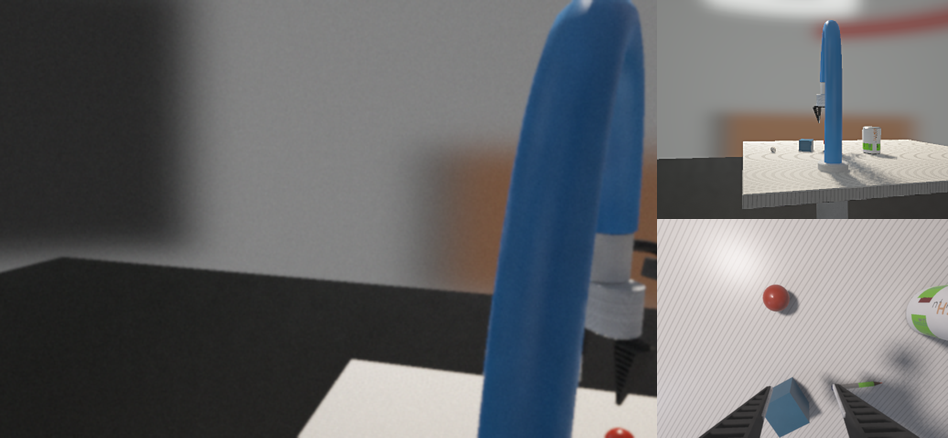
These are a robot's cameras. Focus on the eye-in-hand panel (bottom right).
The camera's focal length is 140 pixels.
To center on the ball, the arm must translate left.
The TCP reaches the block after a tool-frame translation of 2 centimeters to the left, 8 centimeters down and 7 centimeters forward.
Relative to the end effector, the pencil falls on the right.
The tool-frame vertical offset from the gripper line to the ball comes out to 8 centimeters up.
